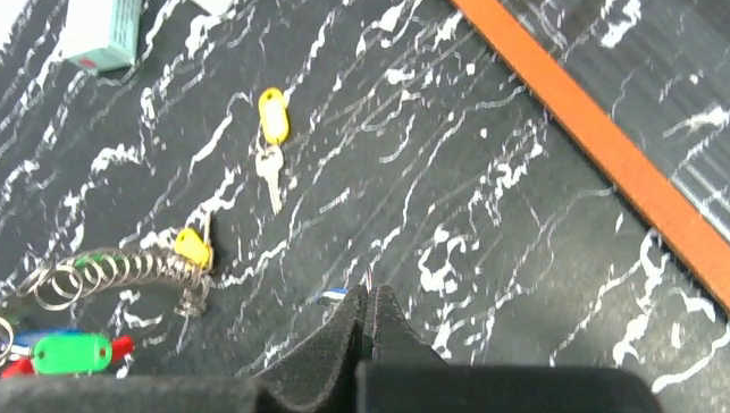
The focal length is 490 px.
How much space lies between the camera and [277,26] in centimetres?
42.4

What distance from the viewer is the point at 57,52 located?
1.787ft

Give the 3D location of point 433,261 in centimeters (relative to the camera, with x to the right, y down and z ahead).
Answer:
(4.5, 3.6, 32.0)

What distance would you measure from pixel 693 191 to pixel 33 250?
553 mm

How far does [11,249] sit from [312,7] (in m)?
0.38

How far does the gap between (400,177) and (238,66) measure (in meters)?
0.19

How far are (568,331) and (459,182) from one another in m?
0.12

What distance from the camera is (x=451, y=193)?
32.6 cm

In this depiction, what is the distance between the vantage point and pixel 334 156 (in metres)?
0.37

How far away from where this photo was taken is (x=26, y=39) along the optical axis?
574mm

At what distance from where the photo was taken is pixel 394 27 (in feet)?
1.24

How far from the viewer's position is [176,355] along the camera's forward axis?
0.39m

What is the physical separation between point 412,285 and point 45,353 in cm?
20.7

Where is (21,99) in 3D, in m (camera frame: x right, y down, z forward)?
(-0.367, -0.114, 0.553)

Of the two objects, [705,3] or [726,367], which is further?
[705,3]

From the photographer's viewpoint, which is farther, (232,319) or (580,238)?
(232,319)

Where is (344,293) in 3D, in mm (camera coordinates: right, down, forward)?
(-14, 60, 340)

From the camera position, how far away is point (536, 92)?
29.6cm

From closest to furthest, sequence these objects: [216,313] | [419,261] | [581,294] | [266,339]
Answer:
[581,294]
[419,261]
[266,339]
[216,313]

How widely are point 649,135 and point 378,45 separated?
20.0cm

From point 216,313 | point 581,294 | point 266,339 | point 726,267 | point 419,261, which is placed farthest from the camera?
point 216,313

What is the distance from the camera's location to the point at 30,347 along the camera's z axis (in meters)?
0.26
